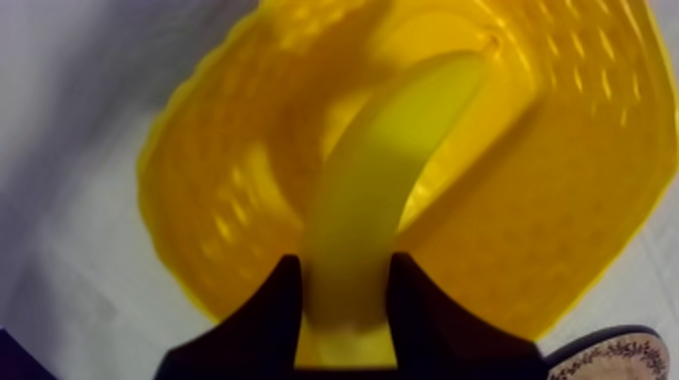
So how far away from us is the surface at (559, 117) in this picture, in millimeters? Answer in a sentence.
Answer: Judging by eye, the surface at (559, 117) is 212 mm from the camera.
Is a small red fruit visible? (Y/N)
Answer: N
